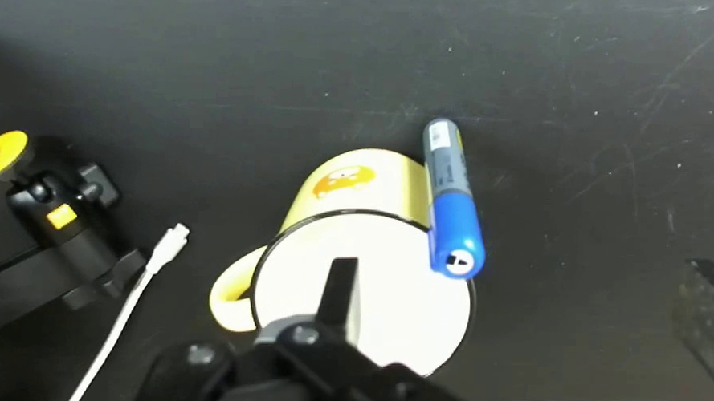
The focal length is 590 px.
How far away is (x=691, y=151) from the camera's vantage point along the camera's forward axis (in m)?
0.296

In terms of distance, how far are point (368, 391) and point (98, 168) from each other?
0.276m

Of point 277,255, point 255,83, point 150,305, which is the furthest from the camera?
point 150,305

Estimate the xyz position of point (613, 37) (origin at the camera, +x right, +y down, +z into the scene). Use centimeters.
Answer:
(12.3, -7.9, 27.6)

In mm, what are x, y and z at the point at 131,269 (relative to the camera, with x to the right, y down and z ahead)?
(-123, 38, 337)

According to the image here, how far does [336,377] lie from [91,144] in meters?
0.270

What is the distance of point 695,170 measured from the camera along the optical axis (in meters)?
0.301

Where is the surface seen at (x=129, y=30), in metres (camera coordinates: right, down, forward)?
(-0.108, -0.082, 0.297)

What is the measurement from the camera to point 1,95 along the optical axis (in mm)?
318

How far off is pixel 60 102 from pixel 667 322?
1.191 feet

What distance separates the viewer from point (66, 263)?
0.316 metres

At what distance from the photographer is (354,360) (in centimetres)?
10.5

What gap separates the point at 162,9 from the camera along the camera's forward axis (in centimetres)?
29.1

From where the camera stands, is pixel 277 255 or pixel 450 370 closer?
pixel 277 255

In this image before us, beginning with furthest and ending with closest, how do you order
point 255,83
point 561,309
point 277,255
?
point 561,309 > point 255,83 > point 277,255

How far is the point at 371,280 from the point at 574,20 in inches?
6.19

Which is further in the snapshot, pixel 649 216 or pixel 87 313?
pixel 87 313

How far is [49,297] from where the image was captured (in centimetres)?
32.0

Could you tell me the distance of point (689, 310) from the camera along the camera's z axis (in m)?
0.146

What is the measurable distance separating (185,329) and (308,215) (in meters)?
0.175

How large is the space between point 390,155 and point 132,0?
0.141 m

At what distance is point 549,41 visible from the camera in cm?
27.9

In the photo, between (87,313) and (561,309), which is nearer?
(561,309)
